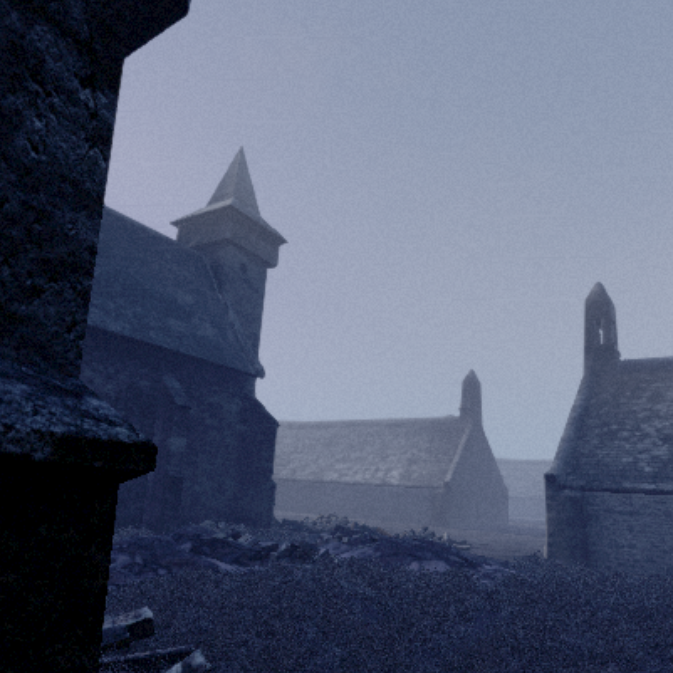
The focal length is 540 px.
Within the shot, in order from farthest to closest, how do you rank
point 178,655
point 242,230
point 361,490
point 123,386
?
point 361,490, point 242,230, point 123,386, point 178,655

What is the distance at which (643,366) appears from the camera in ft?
81.9

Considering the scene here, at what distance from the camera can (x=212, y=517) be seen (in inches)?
832

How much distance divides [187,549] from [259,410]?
1062 centimetres

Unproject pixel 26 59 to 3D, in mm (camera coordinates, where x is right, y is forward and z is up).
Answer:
(-675, 1217, 593)

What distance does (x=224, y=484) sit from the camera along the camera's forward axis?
71.7ft

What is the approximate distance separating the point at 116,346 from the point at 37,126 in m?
18.8

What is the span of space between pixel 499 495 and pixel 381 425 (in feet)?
40.4

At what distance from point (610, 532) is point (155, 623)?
17426mm

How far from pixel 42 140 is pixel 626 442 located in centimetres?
2341

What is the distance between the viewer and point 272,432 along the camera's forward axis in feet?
75.1

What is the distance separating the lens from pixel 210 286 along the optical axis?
26128mm

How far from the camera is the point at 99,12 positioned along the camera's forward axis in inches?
57.6

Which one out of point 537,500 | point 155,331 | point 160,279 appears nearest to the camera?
point 155,331

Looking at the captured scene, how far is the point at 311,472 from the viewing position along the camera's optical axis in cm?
4711

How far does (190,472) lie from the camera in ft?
67.4

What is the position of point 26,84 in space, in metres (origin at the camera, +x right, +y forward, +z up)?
(-0.67, 1.21, 0.54)

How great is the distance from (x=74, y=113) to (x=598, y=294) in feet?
95.5

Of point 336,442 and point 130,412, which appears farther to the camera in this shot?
point 336,442

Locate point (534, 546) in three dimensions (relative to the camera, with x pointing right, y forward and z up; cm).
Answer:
(1010, 2666, -1083)

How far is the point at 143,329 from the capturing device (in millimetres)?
19625

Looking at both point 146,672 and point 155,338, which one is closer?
point 146,672

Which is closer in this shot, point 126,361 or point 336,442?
point 126,361
